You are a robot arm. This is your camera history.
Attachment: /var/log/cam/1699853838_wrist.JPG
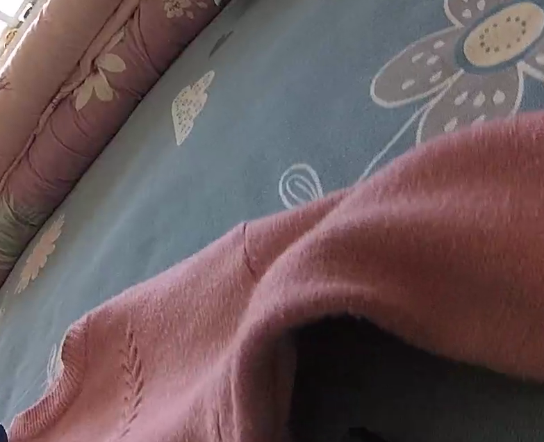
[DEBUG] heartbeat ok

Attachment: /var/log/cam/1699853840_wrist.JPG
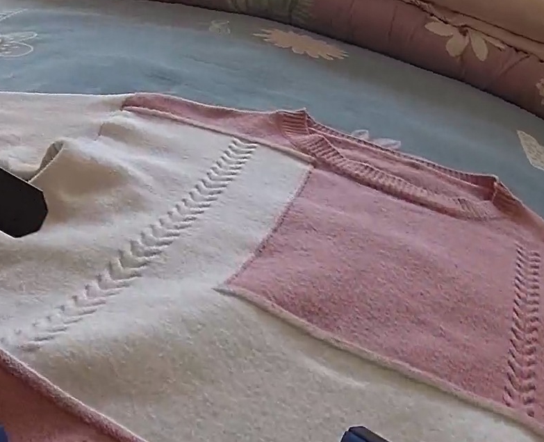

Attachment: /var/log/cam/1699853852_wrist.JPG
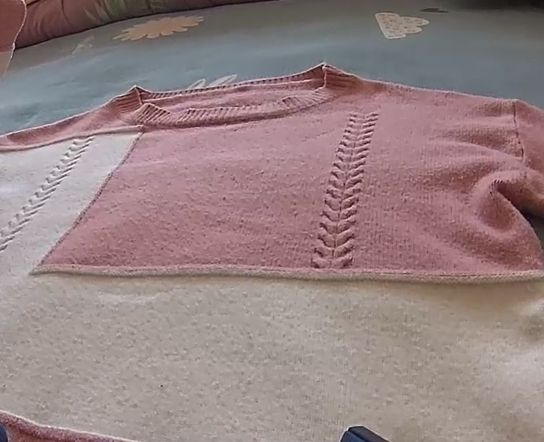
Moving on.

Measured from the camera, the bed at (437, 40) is 57.4 cm away.
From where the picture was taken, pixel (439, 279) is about 23.7 cm away.
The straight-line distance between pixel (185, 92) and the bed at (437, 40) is 30.5 cm.
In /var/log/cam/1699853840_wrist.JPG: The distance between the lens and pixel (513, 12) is 82.3 cm.
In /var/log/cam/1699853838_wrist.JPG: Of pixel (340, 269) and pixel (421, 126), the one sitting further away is pixel (421, 126).
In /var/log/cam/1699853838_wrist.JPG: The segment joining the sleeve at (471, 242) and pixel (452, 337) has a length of 2.5 cm.
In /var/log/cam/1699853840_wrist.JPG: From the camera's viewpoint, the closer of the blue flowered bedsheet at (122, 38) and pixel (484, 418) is pixel (484, 418).
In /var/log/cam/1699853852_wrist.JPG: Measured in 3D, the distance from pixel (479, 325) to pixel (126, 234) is 20.6 cm.
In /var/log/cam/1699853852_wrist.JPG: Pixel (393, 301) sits 23.4 cm from the camera.
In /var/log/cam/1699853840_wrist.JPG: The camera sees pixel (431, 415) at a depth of 22.8 cm.
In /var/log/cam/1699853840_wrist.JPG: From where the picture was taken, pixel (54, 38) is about 64.9 cm away.
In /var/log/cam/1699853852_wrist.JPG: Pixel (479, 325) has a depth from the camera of 21.7 cm.
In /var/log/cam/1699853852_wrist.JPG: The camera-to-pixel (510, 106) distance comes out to 37.9 cm.
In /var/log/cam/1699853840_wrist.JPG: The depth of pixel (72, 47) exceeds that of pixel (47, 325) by 39.4 cm.
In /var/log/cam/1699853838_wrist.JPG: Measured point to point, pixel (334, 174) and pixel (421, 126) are 5.4 cm apart.
